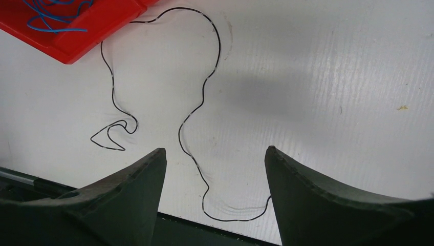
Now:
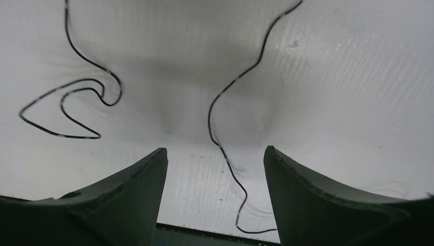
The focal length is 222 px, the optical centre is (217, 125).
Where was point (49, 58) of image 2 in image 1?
[105, 111]
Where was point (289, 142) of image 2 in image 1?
[232, 152]
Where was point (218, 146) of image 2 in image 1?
[190, 156]
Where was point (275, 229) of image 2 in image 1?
[241, 223]
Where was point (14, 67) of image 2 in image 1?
[91, 117]
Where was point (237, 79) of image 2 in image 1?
[190, 114]
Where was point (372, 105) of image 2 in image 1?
[279, 124]
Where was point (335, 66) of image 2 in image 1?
[247, 101]
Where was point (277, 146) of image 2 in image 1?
[226, 155]
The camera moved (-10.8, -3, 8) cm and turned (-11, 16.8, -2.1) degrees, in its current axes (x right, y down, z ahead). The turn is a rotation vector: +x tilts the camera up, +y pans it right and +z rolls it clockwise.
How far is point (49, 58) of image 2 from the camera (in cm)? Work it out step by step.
Same point in image 1: (105, 111)
Lens distortion: small
Corrected for the turn = (105, 111) rotated by (11, -16.8, 2.1) degrees = (0, 51)
Disparity in x = 0 - 49 = -49 px
Pixels from centre = 0 - 217 = -217 px
Depth = (focal length * move right - pixels from centre * move ahead) / disparity = (222 * (-10.8) - (-217) * 8) / (-49) = (-2397.6 - (-1736)) / (-49) = -661.6 / (-49) = 13.5 cm
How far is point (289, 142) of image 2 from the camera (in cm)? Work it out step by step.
Same point in image 1: (232, 152)
Lens distortion: small
Corrected for the turn = (232, 152) rotated by (11, -16.8, 2.1) degrees = (166, 108)
Disparity in x = 166 - 289 = -123 px
Pixels from centre = 166 - 217 = -51 px
Depth = (focal length * move right - pixels from centre * move ahead) / disparity = (222 * (-10.8) - (-51) * 8) / (-123) = (-2397.6 - (-408)) / (-123) = -1989.6 / (-123) = 16.2 cm
